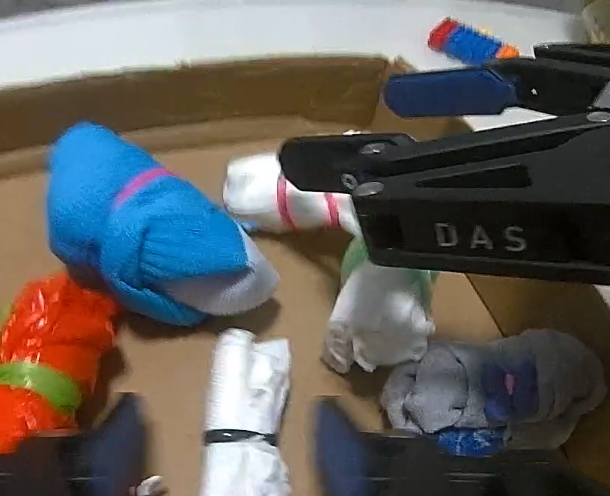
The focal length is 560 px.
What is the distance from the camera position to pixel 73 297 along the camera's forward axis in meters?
0.155

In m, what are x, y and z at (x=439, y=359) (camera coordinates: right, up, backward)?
(0.041, -0.032, -0.162)

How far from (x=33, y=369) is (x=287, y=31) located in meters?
0.305

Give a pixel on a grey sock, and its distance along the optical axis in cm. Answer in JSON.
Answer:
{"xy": [496, 385], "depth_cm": 15.6}

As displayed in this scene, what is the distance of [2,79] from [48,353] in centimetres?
22.4

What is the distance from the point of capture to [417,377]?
0.529 feet

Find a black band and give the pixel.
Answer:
(245, 430)

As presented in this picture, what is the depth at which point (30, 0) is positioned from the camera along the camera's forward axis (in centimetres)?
83.7

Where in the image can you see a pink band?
(281,198)

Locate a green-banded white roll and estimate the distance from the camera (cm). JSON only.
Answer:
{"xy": [376, 318], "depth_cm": 16.9}

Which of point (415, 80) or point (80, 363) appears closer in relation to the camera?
point (80, 363)

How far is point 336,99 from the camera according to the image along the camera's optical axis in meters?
0.274

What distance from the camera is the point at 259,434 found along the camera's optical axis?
15.0 centimetres

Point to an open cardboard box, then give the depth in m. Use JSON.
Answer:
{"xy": [84, 93], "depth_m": 0.220}

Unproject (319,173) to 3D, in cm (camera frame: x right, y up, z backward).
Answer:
(0.5, 2.3, -17.7)

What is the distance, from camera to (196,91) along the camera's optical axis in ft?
0.796

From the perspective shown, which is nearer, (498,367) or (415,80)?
(498,367)

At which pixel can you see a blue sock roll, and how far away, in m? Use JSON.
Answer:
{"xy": [137, 235], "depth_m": 0.159}

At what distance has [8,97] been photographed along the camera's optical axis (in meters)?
0.207

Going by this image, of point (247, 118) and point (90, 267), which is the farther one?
point (247, 118)

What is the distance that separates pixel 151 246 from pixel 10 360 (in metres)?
0.053

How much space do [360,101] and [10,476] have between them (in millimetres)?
242

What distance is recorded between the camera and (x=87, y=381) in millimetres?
149
